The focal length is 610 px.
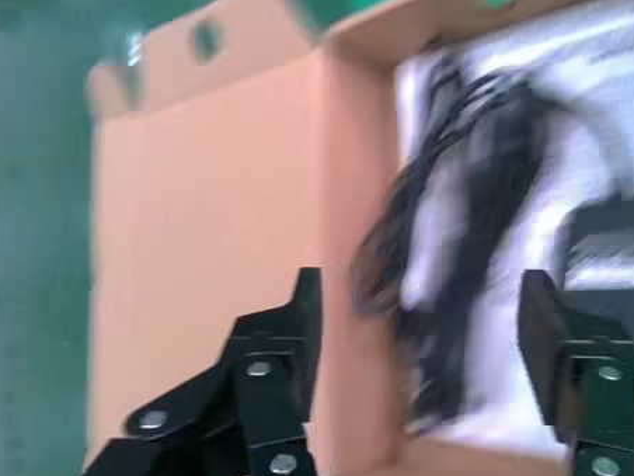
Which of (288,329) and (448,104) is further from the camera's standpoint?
(448,104)

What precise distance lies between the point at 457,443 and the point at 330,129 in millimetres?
169

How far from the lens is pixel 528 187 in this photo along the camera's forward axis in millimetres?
273

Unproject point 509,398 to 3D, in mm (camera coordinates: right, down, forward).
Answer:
(90, 75, 274)

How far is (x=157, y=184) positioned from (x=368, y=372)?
0.651 feet

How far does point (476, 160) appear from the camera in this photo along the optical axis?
0.285 m

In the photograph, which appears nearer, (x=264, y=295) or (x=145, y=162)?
(x=264, y=295)

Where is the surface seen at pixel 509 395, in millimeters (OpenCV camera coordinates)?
(90, 74, 274)

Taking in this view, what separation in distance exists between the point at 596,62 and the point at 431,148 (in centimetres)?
8.3

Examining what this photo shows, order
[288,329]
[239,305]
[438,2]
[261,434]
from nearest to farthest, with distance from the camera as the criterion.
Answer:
1. [261,434]
2. [288,329]
3. [438,2]
4. [239,305]

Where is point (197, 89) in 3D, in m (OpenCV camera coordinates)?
(-0.072, -0.090, 0.390)

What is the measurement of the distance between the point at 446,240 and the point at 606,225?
3.28 inches

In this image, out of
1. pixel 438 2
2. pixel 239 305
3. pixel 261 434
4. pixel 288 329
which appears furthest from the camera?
pixel 239 305

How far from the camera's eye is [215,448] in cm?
11.2

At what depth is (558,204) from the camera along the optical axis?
262 millimetres

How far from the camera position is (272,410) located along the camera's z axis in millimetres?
107

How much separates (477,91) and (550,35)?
40mm

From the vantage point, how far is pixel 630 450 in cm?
9.0

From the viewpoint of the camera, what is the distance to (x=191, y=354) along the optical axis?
0.379m

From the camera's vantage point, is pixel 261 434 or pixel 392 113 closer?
pixel 261 434

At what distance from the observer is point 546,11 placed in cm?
26.7

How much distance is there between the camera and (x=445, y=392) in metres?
0.298

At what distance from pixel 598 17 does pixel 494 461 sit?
0.671ft
